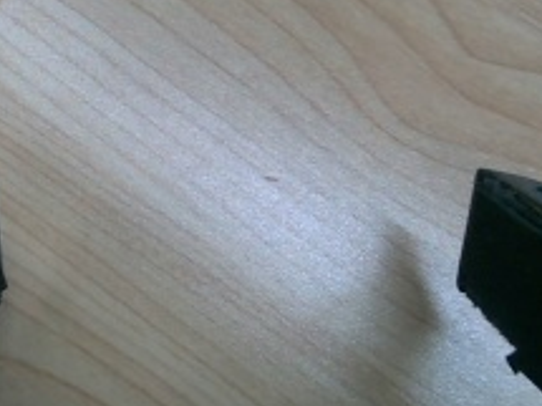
Report the depth value at pixel (x=485, y=339). (Unit: meters)
Answer: 0.119 metres.
Work out how far pixel (x=89, y=402) is from the camera's viewpoint. (Unit: meters)
Answer: 0.105 metres.
Please tell me the depth of pixel (x=41, y=13) as seen from the camera. (Unit: meters)
Answer: 0.124 metres.
Which has the larger depth value, pixel (x=497, y=326) or pixel (x=457, y=99)?
Answer: Pixel (x=457, y=99).
How far does pixel (x=303, y=321) lie from the point of view of this shot in meters?
Answer: 0.115 metres.
